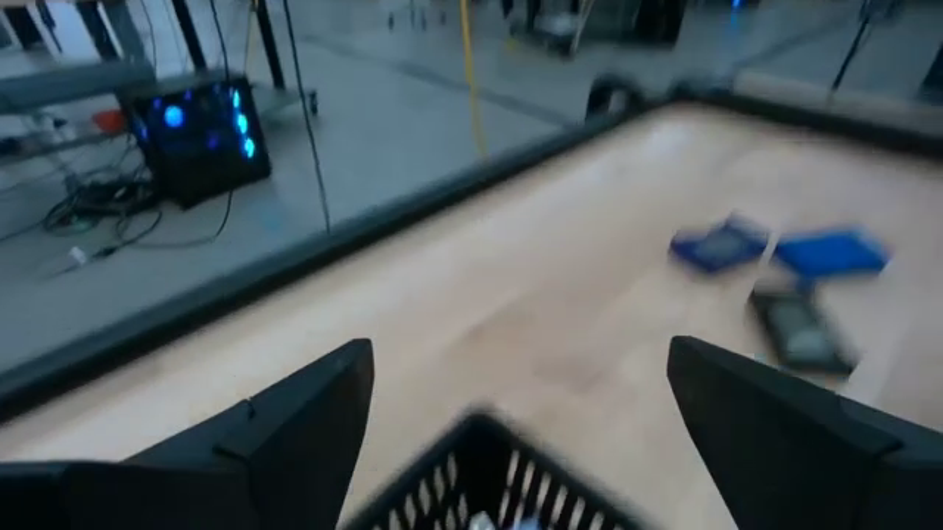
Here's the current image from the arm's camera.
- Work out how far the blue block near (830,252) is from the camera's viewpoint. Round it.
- 32 cm
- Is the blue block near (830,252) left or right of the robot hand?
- right
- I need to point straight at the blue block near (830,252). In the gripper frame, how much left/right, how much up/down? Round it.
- right: 23 cm, down: 4 cm
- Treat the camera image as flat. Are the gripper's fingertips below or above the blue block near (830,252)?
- below
